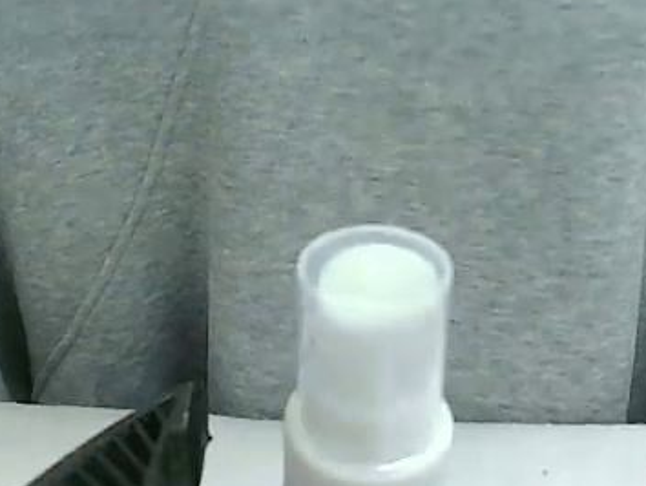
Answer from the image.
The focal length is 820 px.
<question>please estimate depth for the grey cloth near <395, 114>
A: 31 cm B: 15 cm</question>
<answer>A</answer>
<question>Where along the depth axis is the spot at <81, 21>, counting from the camera?
A: 19 cm B: 31 cm C: 7 cm D: 12 cm</question>
<answer>B</answer>
<question>Going by depth from the camera, is the spot at <192, 371> the nearer one relative to the spot at <599, 229>?
A: No B: Yes</question>
<answer>A</answer>
<question>Tell me the distance from the camera to the spot at <592, 435>.
A: 68 cm B: 137 cm C: 276 cm D: 34 cm</question>
<answer>D</answer>
<question>Measure the spot at <592, 435> to the grey cloth near <395, 114>, straight line.
A: 15 cm B: 30 cm</question>
<answer>A</answer>
<question>What's the camera's distance to the spot at <159, 88>?
A: 21 cm B: 32 cm</question>
<answer>B</answer>
<question>The spot at <104, 52> is how far from the camera?
A: 32 cm B: 118 cm C: 61 cm D: 226 cm</question>
<answer>A</answer>
<question>How far apart are the spot at <599, 229> and the spot at <159, 88> in real space, point to point?
A: 11 cm B: 29 cm C: 18 cm D: 48 cm</question>
<answer>C</answer>
